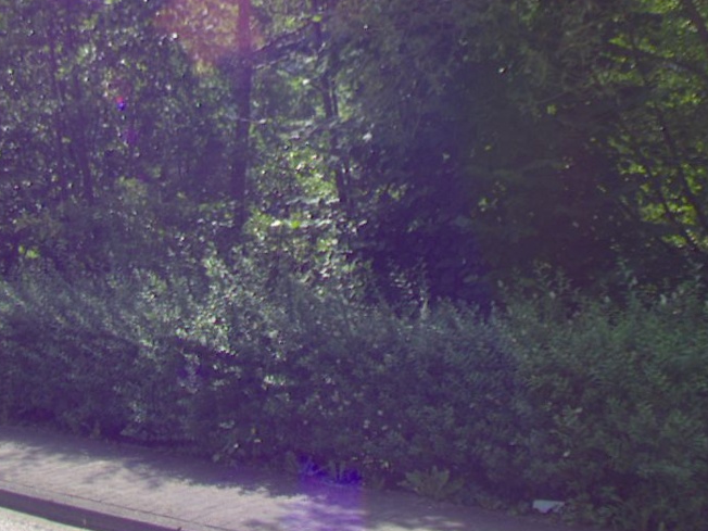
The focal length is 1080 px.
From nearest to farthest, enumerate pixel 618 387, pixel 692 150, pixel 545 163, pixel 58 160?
pixel 618 387 < pixel 545 163 < pixel 692 150 < pixel 58 160

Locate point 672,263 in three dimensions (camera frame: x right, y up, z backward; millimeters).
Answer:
(2511, 34, -9459)

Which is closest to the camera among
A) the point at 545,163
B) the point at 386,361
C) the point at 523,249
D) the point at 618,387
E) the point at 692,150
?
the point at 618,387

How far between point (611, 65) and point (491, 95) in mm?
910

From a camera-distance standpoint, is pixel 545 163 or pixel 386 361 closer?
pixel 386 361

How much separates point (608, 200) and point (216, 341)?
3159 millimetres

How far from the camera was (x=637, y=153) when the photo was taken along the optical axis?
33.9 ft

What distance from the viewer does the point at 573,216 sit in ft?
27.3

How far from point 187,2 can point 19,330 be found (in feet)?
11.2

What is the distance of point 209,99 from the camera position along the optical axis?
14399 mm

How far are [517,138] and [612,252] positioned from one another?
1091 millimetres

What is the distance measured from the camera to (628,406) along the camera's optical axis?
6.02 m

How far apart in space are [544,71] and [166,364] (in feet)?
12.6

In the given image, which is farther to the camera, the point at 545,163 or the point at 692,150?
the point at 692,150

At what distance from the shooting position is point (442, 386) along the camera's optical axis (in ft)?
21.9

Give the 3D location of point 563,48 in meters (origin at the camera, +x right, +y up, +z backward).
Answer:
(1.58, 1.64, -8.81)

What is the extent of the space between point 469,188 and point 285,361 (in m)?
2.50

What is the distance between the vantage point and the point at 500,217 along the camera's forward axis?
9365mm

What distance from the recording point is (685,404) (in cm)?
591

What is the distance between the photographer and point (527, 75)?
10.0 metres

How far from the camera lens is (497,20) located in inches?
327

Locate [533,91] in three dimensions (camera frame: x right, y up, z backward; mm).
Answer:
(1316, 1284, -8566)

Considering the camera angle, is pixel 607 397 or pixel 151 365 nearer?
pixel 607 397
